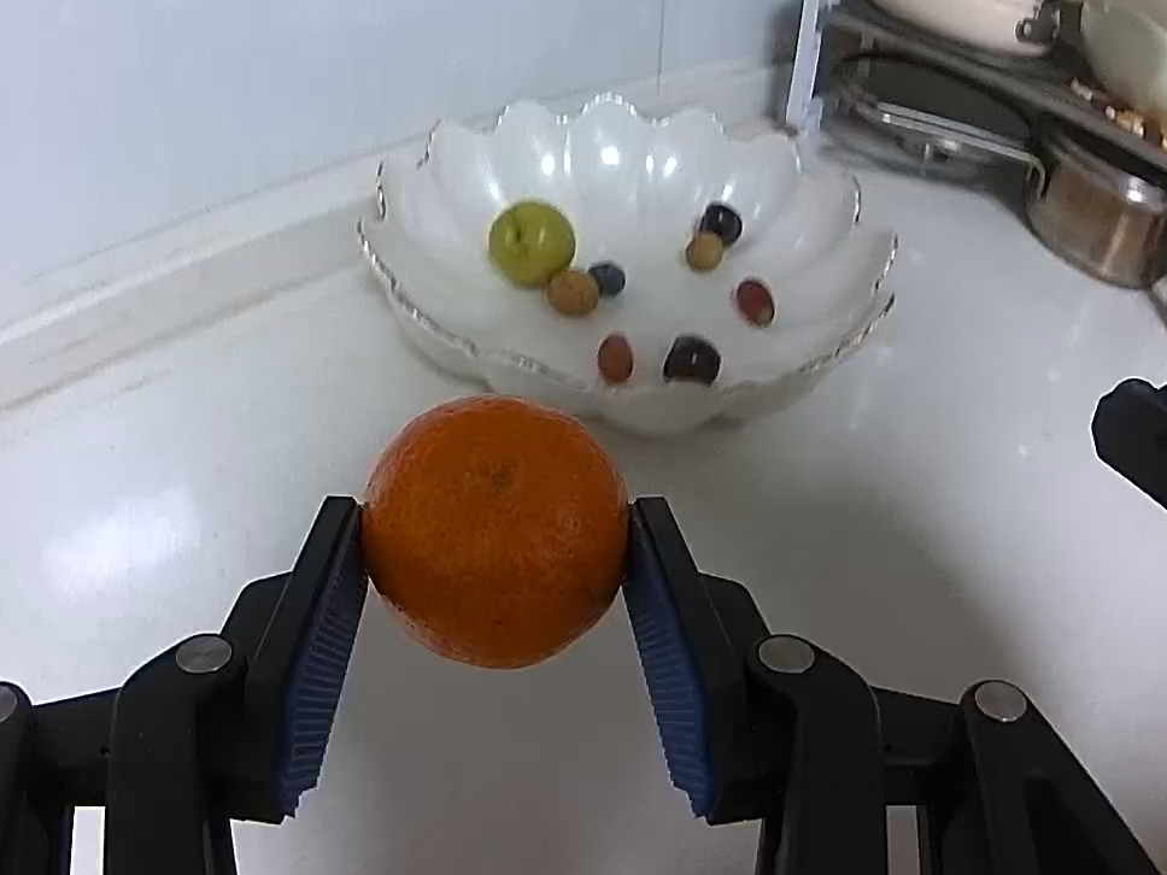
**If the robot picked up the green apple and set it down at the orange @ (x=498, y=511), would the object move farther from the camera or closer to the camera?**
closer

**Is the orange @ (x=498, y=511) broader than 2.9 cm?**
yes

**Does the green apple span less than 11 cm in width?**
yes

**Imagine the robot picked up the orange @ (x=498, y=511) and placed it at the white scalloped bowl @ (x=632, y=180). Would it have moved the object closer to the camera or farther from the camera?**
farther

